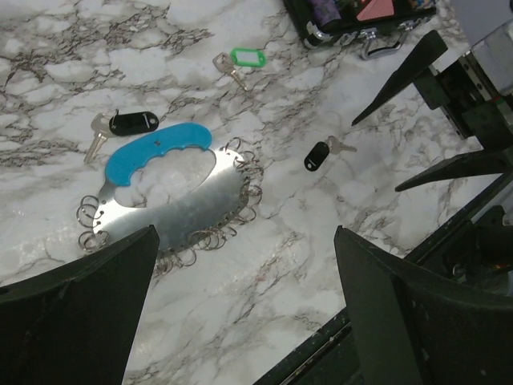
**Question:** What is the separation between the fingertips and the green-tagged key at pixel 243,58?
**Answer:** About 12.0 inches

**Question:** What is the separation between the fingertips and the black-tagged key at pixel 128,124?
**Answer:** About 8.9 inches

